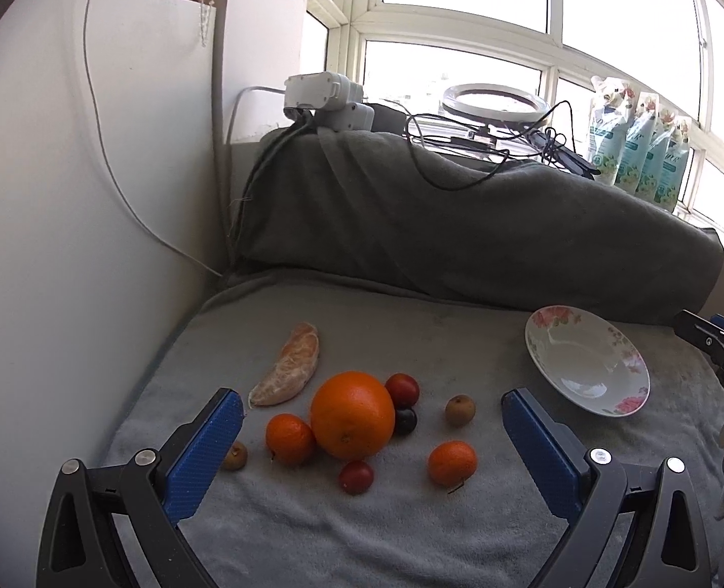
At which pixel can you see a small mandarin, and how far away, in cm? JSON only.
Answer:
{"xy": [289, 438], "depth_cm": 20.2}

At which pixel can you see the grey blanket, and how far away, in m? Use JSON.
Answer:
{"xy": [379, 546], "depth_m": 0.157}

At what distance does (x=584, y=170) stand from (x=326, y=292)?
0.40 m

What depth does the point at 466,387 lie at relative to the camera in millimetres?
286

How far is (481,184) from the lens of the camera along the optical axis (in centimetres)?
29.4

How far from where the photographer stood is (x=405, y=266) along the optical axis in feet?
1.28

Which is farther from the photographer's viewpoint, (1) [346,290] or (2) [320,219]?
(1) [346,290]

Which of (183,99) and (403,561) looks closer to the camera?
(403,561)

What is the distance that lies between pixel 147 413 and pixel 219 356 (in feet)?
0.33

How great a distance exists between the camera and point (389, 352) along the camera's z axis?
1.061ft

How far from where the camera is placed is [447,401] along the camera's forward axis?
0.892 feet

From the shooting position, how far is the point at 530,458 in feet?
0.25

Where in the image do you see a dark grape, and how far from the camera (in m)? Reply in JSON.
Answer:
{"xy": [406, 421], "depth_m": 0.239}

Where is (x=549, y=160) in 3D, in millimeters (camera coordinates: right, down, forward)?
(274, -199, 367)

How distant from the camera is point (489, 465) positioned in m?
0.21

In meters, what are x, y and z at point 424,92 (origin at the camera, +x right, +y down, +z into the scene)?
(0.218, -0.724, 0.935)

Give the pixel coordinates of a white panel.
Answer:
[50, 217]

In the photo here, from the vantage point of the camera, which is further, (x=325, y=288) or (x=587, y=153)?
(x=587, y=153)

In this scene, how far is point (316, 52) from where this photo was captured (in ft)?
2.41

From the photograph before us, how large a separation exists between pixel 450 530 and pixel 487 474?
0.06m

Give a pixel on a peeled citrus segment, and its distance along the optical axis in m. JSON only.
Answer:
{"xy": [287, 373], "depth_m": 0.265}

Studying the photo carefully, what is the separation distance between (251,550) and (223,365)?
0.19 meters
